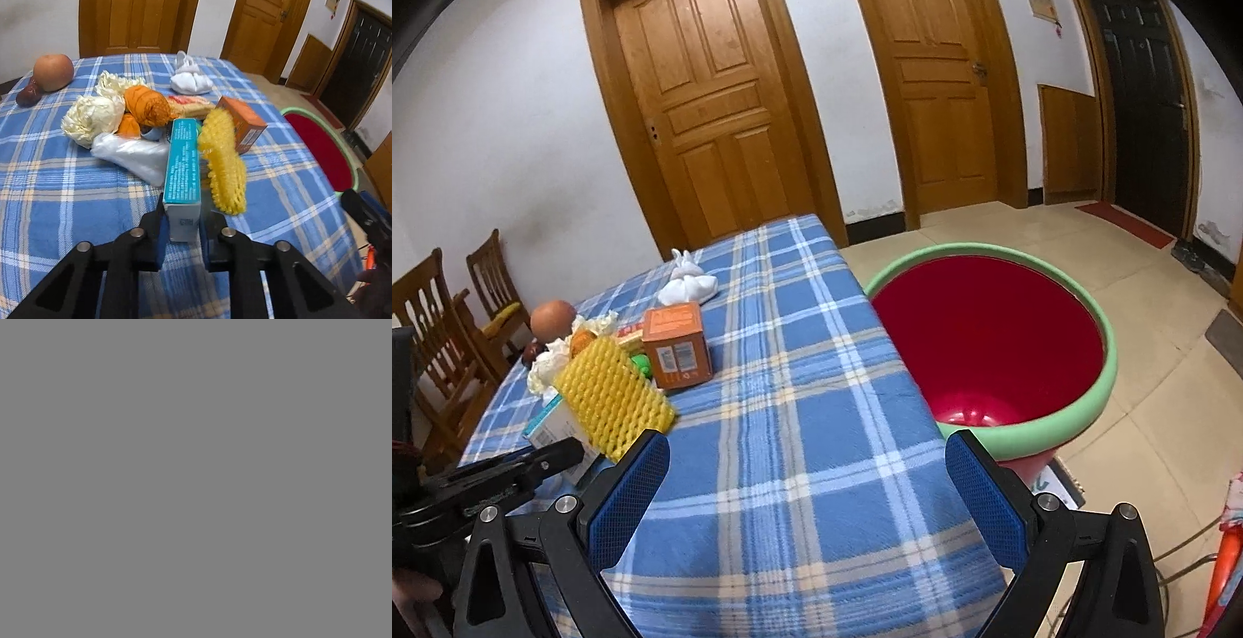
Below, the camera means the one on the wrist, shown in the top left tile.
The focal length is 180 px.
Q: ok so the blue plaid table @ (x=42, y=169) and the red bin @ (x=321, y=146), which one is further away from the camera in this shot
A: The red bin lies farther out.
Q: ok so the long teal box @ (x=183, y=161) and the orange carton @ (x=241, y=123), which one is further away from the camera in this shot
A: The orange carton lies farther out.
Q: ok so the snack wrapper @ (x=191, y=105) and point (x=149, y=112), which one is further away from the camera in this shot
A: The snack wrapper @ (x=191, y=105) lies farther out.
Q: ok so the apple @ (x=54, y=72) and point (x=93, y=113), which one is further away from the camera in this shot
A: The apple @ (x=54, y=72) lies farther out.
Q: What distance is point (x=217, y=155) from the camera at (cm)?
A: It's about 12.9 cm away.
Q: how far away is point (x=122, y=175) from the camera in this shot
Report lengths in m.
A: The camera is 0.155 m from point (x=122, y=175).
